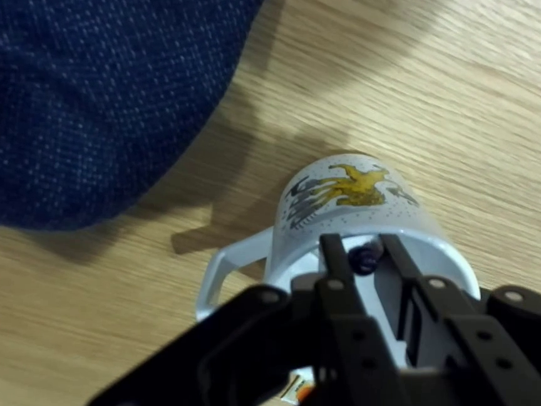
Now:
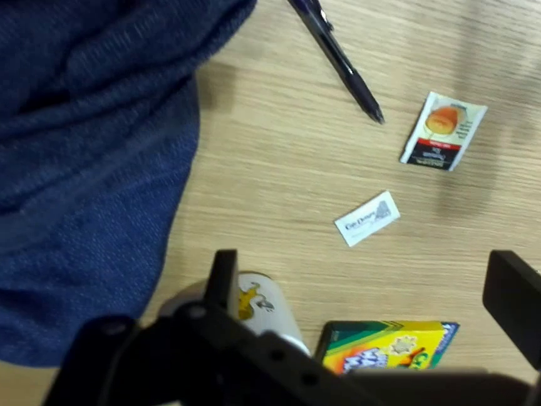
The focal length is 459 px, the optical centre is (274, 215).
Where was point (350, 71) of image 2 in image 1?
out of view
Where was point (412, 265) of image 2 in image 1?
out of view
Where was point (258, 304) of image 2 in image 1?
[391, 191]
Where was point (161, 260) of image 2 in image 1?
[228, 71]
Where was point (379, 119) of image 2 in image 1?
out of view
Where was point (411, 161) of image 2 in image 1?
out of view
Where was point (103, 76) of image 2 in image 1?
out of view
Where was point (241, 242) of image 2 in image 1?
[370, 89]
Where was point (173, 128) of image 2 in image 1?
out of view
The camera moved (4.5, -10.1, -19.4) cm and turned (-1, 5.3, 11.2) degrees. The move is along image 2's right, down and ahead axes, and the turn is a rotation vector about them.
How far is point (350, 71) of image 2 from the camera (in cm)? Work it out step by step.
Same point in image 1: out of view, so can't triangulate
Depth by eye: about 35.3 cm
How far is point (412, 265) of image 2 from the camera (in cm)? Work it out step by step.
Same point in image 1: out of view, so can't triangulate
Depth by eye: about 49.2 cm
